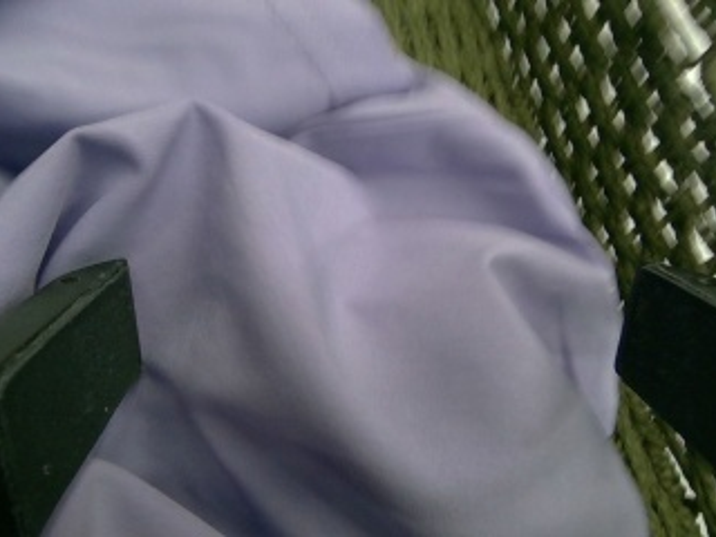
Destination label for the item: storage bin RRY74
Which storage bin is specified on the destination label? The destination label specifies storage bin RRY74.
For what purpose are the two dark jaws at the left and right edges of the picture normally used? They are normally used to grasp and hold objects.
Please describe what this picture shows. The picture shows a crumpled piece of pale purple fabric between two dark gripper jaws, with a green woven surface behind it.
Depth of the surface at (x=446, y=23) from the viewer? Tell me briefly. Somewhere near 21.4 cm.
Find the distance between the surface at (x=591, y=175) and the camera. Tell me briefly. Somewhere near 19.4 cm.
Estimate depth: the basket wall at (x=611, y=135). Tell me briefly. 18.4 cm, roughly.
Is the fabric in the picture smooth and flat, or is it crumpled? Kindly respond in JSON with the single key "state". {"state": "crumpled"}
